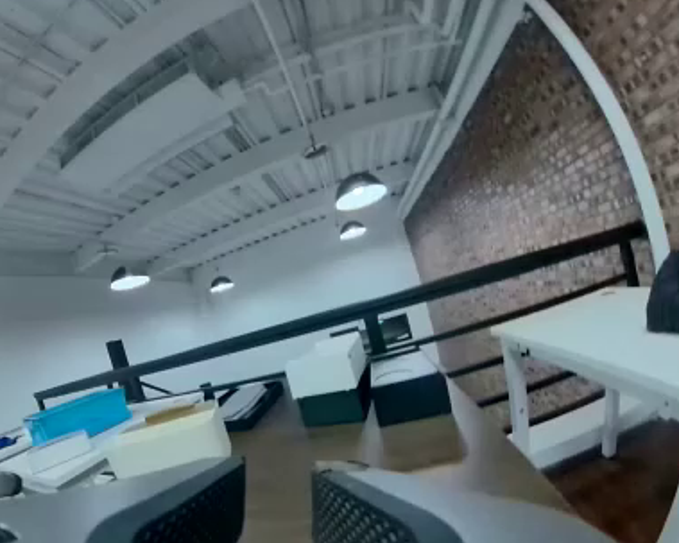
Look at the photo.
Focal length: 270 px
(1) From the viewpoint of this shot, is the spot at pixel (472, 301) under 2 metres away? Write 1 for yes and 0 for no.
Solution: 0
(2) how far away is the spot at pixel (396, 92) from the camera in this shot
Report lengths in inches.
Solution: 116.2
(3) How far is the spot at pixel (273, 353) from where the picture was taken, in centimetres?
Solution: 560.0
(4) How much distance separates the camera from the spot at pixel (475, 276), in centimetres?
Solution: 115.9
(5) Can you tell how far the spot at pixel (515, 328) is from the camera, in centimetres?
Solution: 90.1
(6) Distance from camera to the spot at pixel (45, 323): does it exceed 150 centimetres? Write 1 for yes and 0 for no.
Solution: 1
